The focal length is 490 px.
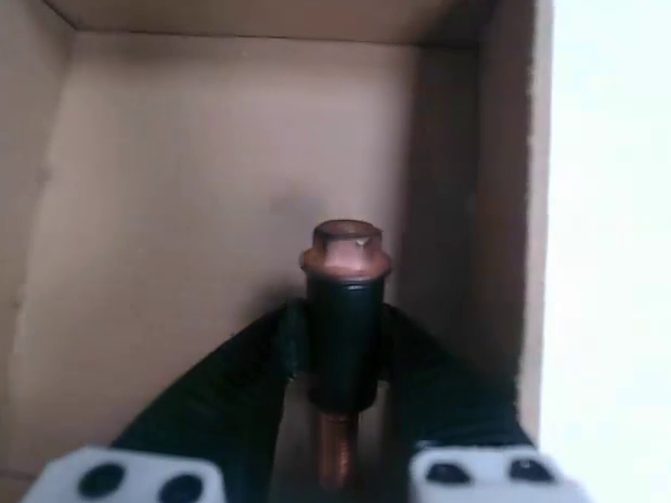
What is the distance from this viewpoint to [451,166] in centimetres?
15.6

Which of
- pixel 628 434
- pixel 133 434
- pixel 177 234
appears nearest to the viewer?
pixel 133 434

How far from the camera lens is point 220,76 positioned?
0.171m

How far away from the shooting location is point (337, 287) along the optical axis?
11.6 cm

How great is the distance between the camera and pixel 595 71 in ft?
0.517

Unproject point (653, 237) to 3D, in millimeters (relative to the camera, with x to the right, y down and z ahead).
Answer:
(96, -4, 146)

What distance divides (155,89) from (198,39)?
2.3cm

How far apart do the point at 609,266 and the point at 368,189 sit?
0.078m

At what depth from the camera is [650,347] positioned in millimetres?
141

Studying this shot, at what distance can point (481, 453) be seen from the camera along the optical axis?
0.080 metres

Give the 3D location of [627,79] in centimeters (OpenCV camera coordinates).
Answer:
(9.4, -5.5, 15.5)

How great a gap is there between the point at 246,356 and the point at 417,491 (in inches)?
1.96

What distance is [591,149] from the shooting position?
0.153 meters

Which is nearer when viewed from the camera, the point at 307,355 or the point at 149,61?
the point at 307,355

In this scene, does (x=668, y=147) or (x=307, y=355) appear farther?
(x=668, y=147)

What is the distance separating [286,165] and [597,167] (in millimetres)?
99

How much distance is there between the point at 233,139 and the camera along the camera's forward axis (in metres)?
0.167
